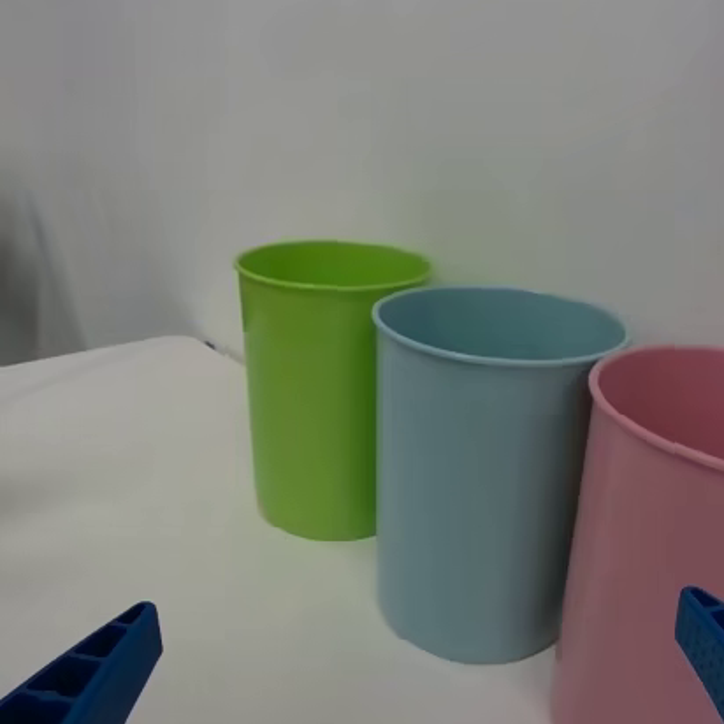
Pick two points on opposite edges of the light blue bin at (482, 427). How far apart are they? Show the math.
Physical size ≈ 26.5 cm
Edges: (499, 289), (499, 661)
Size in the image = 661 - 289 = 372 px
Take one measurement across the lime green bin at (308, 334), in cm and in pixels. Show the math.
Physical size ≈ 27.2 cm
Edges: (333, 241), (333, 538)
Size in the image = 538 - 241 = 297 px
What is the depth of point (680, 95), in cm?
42.2
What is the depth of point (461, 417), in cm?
39.1
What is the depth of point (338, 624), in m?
0.497
